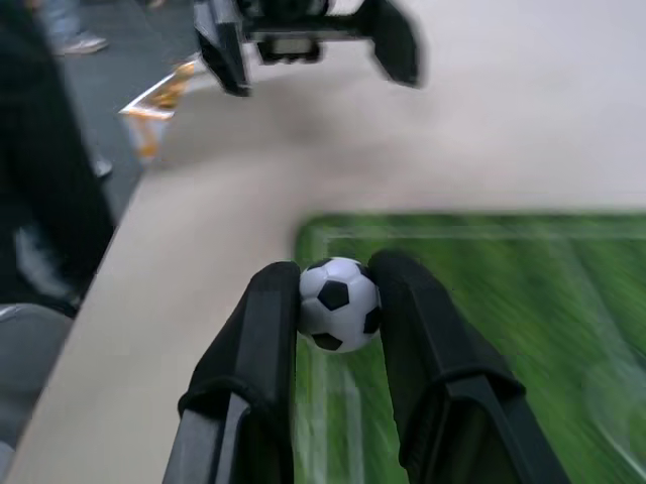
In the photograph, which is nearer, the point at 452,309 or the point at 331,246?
the point at 452,309

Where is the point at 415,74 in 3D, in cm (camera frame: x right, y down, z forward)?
(4.6, -7.9, 18.6)

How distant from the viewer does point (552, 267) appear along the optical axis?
172 millimetres

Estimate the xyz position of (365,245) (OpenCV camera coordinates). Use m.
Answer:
(0.022, 0.002, 0.184)

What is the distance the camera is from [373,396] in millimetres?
137

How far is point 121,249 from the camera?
0.191 metres

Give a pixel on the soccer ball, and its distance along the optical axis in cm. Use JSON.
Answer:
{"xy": [339, 301], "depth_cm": 8.6}

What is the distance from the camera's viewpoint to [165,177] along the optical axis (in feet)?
0.753

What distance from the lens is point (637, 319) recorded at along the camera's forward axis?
15.3 centimetres

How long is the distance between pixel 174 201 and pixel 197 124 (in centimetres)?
8.0

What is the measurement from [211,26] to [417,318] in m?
0.179

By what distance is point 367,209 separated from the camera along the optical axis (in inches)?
8.07

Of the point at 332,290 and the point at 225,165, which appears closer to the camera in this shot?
the point at 332,290

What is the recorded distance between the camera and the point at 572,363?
0.465 feet

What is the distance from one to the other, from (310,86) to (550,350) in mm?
239

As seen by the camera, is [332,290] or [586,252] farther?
[586,252]

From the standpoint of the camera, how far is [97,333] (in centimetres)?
16.0

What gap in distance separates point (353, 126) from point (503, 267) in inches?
5.40
